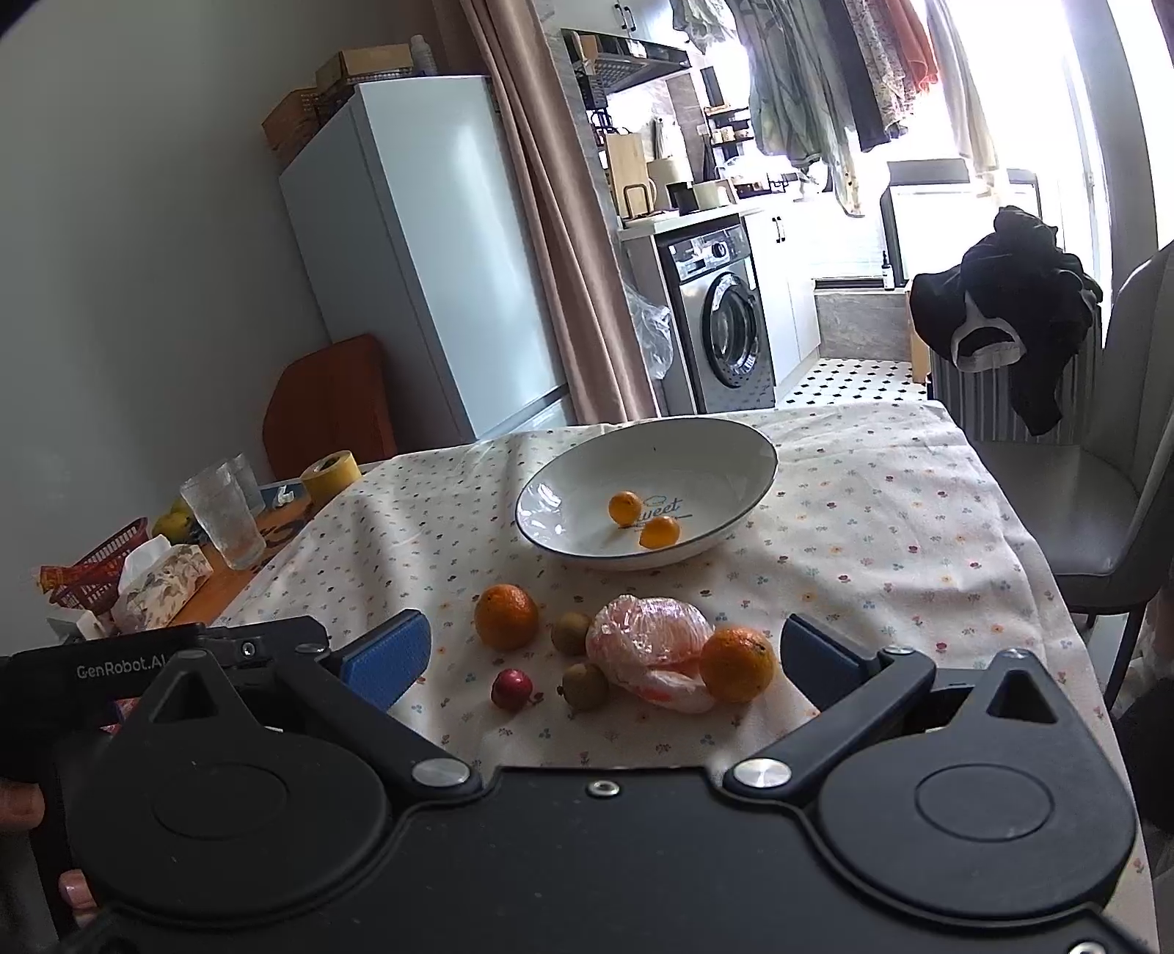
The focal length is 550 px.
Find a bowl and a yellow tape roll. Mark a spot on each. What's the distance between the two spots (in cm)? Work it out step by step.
Bowl: at (703, 472), depth ~ 45.0 cm
Yellow tape roll: at (336, 472), depth ~ 64.1 cm
Offset across the image ~ 42.3 cm
Depth offset = 64.1 - 45.0 = 19.1 cm
Straight-line distance = sqrt(offset across the image**2 + depth offset**2) = sqrt(42.3**2 + 19.1**2) = 46.4 cm
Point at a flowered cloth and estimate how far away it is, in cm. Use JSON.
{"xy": [882, 531], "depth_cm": 33.2}
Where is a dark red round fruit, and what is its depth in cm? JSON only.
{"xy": [511, 693], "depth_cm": 28.0}
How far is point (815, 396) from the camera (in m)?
2.304
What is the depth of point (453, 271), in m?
1.084
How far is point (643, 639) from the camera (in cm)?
25.5
